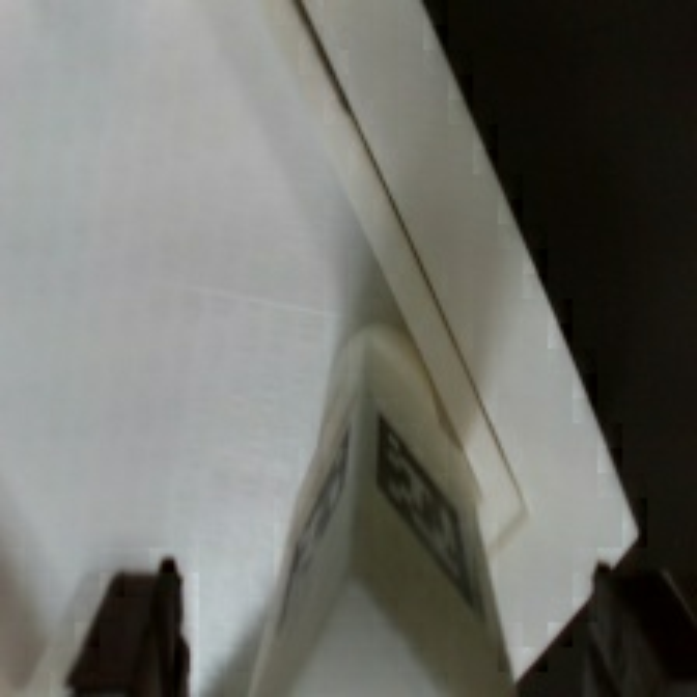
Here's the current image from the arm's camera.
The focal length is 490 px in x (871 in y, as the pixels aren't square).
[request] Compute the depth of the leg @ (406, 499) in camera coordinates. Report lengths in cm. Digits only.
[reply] 8.3
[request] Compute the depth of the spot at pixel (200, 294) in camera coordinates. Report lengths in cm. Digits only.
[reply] 14.2
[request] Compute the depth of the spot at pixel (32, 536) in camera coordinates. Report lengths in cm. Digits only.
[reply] 15.5
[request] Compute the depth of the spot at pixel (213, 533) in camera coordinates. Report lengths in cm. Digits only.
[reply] 15.1
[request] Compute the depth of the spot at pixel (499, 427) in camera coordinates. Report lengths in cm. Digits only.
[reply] 12.0
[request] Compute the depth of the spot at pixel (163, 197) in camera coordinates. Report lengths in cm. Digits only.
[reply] 13.9
